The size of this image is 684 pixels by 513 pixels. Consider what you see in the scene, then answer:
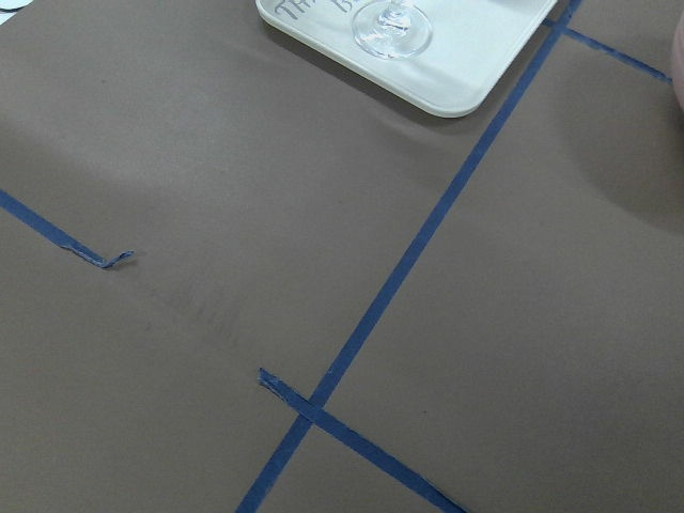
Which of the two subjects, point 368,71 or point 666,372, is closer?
point 666,372

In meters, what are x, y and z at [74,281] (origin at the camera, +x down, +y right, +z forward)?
(0.015, -0.179, 0.332)

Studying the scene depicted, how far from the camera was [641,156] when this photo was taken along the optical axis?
0.395 meters

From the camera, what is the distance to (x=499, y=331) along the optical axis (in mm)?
330

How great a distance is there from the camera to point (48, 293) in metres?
0.328

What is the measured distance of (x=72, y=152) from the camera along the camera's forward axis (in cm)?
37.4

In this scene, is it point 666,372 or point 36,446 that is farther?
point 666,372

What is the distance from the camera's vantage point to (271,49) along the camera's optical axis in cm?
42.5

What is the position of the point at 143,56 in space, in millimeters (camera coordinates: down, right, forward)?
(-170, -167, 416)

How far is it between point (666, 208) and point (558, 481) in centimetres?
22.2

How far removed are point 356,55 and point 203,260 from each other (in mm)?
220

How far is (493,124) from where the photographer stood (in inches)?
15.82

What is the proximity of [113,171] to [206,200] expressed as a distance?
7.4cm

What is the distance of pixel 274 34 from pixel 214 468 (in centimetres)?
34.8

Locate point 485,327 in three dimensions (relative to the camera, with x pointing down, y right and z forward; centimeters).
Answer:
(4.5, 9.5, 33.1)

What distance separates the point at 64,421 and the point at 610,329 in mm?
352

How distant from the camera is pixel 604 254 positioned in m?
0.357

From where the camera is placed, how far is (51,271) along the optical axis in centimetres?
33.4

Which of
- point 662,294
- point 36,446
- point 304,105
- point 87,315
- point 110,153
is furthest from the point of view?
point 304,105

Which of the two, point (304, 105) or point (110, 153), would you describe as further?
point (304, 105)

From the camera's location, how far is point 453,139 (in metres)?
0.394

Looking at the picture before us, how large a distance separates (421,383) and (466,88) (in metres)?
0.247

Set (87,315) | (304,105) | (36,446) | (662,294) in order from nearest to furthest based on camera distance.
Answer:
1. (36,446)
2. (87,315)
3. (662,294)
4. (304,105)
